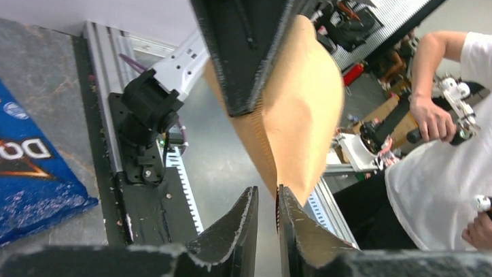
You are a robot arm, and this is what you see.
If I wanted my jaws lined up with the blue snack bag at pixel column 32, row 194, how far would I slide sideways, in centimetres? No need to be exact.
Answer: left: 29
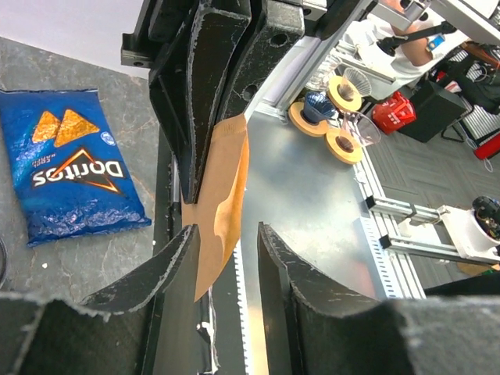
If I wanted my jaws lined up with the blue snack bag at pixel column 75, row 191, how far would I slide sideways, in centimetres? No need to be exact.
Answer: left: 23
